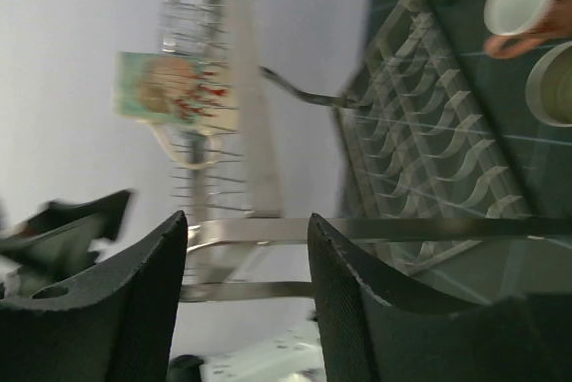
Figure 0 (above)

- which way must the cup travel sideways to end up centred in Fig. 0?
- Left
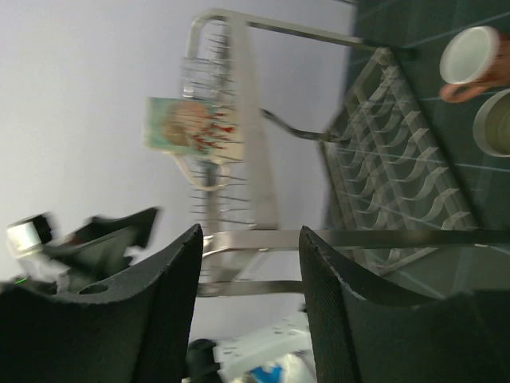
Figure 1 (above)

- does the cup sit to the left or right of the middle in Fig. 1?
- Right
